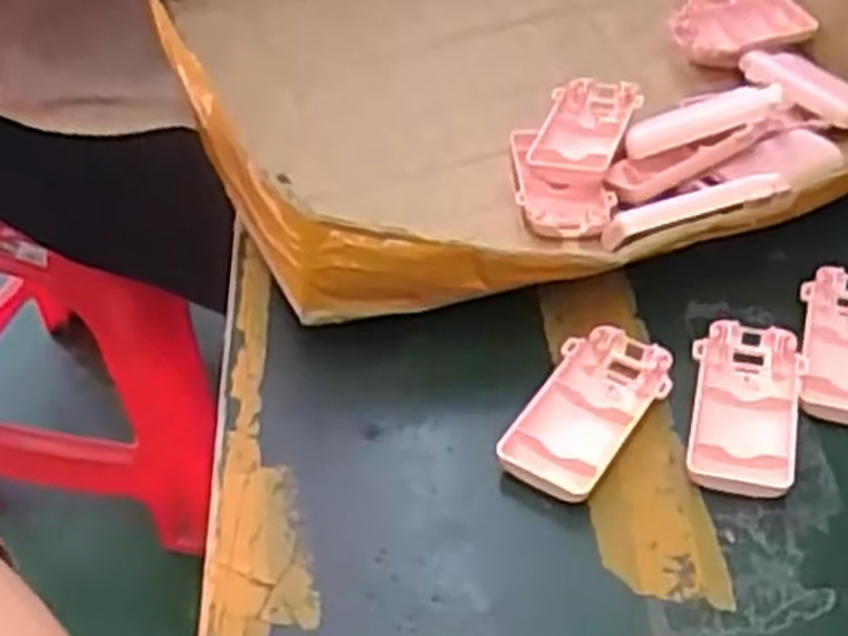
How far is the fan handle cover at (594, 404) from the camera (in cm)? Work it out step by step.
Edge pixels: (638, 339), (535, 489)
True span ≈ 8.2 cm
Span in the image = √((638 − 535)² + (489 − 339)²) = 182 px
Focal length ≈ 1060 px
Depth = focal length × true span ÷ span in the image = 1060 × 8.2 ÷ 182 = 47.8 cm
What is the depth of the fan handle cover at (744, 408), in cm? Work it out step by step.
Edge pixels: (748, 327), (737, 496)
True span ≈ 7.7 cm
Span in the image = √((748 − 737)² + (496 − 327)²) = 169 px
Depth = focal length × true span ÷ span in the image = 1060 × 7.7 ÷ 169 = 48.3 cm
